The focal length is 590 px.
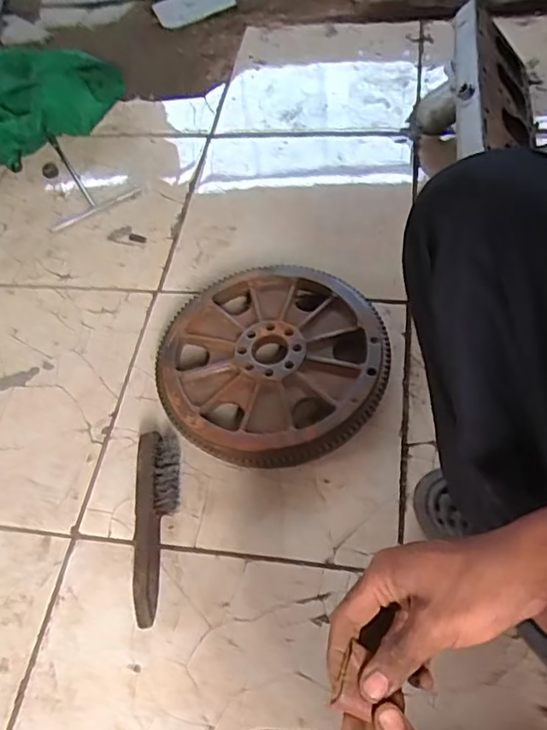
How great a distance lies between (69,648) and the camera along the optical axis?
26.41 inches

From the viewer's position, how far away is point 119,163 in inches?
45.51

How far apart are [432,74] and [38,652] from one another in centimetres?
121.1

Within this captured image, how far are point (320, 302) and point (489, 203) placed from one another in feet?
1.76

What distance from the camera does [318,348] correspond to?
0.82 meters

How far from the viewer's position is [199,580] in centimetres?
70.1

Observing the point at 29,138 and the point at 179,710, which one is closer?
the point at 179,710

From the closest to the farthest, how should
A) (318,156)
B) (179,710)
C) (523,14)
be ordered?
(179,710) < (318,156) < (523,14)

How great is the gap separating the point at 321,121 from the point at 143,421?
72.8 cm

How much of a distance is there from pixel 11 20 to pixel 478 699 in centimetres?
167.2

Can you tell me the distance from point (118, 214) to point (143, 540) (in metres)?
0.61

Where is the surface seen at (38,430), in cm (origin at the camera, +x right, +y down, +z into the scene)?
(-33.3, 9.3, 83.0)

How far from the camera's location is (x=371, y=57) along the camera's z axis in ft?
4.14

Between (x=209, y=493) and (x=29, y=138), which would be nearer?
(x=209, y=493)

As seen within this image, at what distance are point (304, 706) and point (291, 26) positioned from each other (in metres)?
1.30

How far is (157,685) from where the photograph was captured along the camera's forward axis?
2.110 feet

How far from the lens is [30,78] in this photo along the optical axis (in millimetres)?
1106

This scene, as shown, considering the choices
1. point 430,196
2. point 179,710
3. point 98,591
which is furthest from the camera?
point 98,591

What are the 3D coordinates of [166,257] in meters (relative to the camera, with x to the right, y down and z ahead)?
(-0.182, -0.182, 0.992)

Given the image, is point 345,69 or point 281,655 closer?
point 281,655

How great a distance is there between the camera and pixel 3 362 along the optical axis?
90.3 centimetres

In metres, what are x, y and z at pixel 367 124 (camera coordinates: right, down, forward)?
(0.191, -0.486, 1.182)

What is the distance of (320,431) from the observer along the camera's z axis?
741 mm
